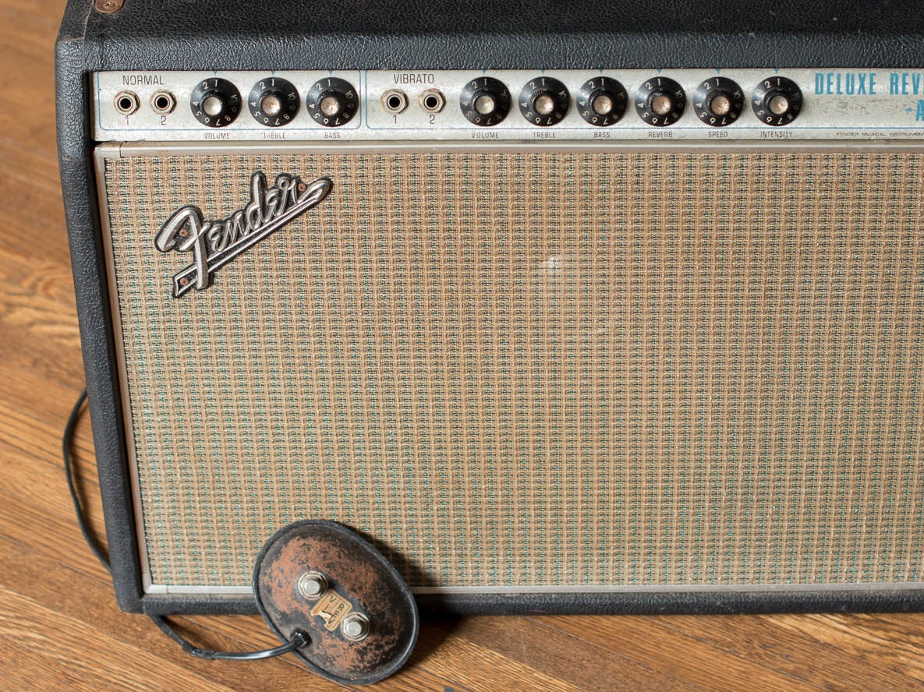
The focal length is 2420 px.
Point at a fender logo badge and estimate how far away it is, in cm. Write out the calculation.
Location: (235, 227)
Edge pixels: (172, 279), (329, 180)
Size in pixels = sqrt((329 - 172)^2 + (279 - 180)^2) = 186 px
Physical size: about 11.5 cm
Depth = focal length * physical size / size in pixels = 2420 * 11.5 / 186 = 149.6 cm
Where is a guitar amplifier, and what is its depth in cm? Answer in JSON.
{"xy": [568, 236], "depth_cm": 150.8}
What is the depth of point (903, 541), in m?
1.607
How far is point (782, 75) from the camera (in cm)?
148.3
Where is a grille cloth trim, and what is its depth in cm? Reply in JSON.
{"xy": [582, 365], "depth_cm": 154.4}
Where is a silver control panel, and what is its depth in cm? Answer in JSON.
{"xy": [563, 108], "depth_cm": 148.1}
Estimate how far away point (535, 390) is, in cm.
155.2
